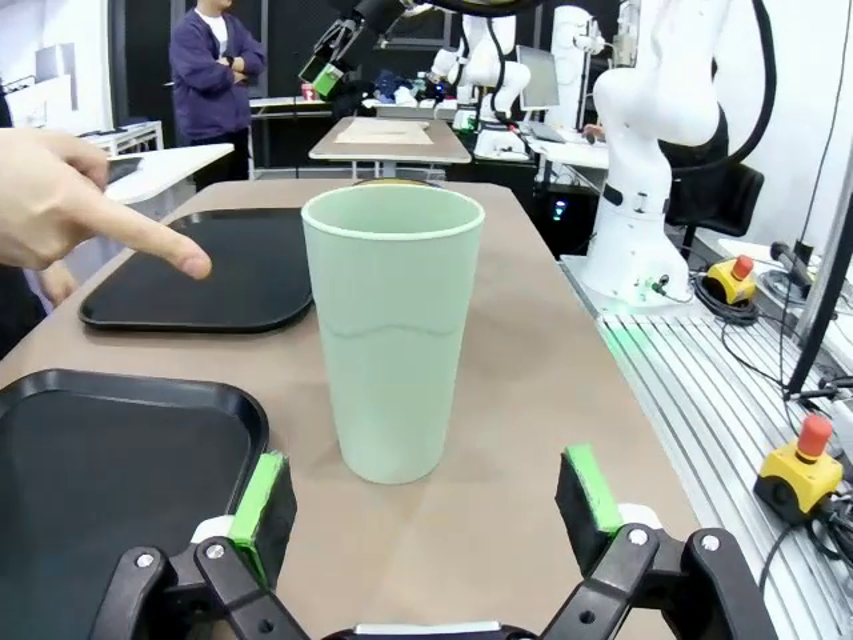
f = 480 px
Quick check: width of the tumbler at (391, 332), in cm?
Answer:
7 cm
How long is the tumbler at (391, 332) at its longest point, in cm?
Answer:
17 cm
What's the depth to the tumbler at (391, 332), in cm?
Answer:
22 cm
